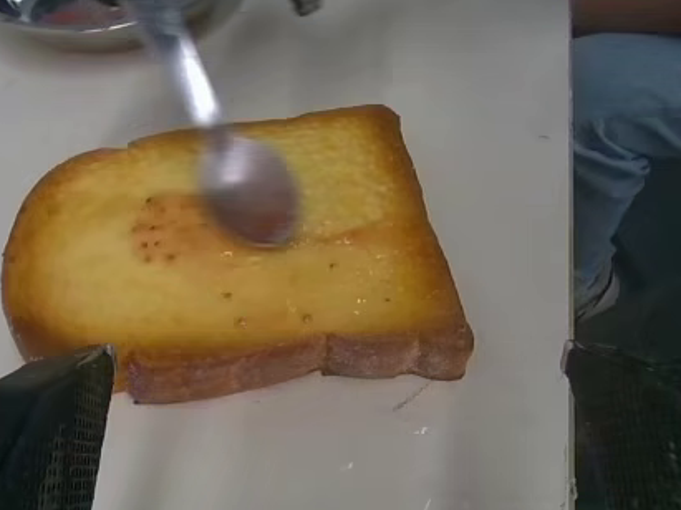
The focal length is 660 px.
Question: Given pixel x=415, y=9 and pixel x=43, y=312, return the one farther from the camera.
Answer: pixel x=415, y=9

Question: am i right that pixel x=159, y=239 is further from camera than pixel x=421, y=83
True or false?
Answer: False.

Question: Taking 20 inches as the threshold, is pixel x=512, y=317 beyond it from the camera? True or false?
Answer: False.

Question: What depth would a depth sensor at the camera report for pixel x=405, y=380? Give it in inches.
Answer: 7.7

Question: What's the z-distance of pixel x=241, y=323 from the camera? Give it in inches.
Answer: 7.2

